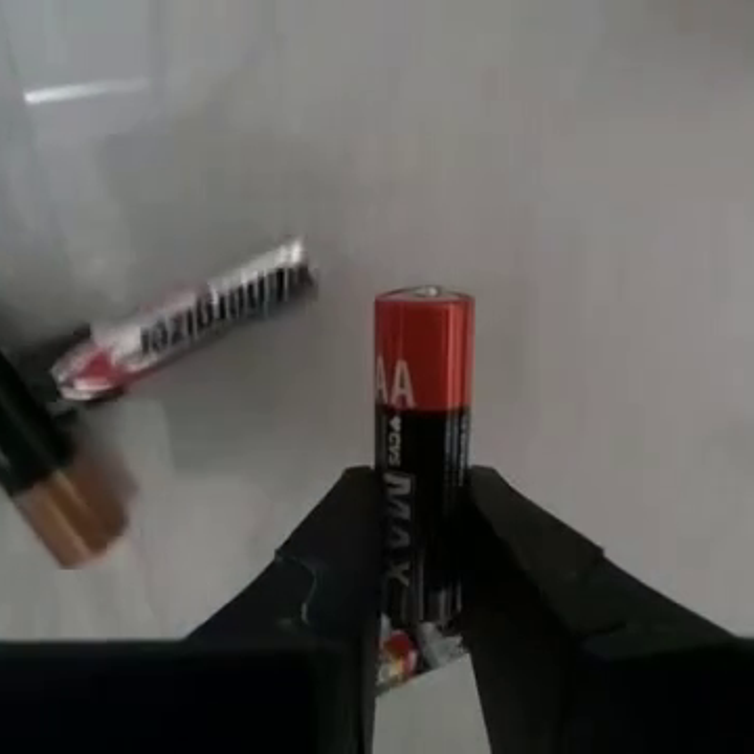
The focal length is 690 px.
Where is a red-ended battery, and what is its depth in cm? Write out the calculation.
Position in the image: (422, 315)
Endpoints: (375, 457), (466, 457)
Size in pixels = 466 - 375 = 91 px
Physical size ≈ 1.2 cm
Depth = focal length · physical size / size in pixels = 690 · 1.2 / 91 = 9.1 cm
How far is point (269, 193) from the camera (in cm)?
11.7
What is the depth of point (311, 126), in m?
0.115
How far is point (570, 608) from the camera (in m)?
0.063
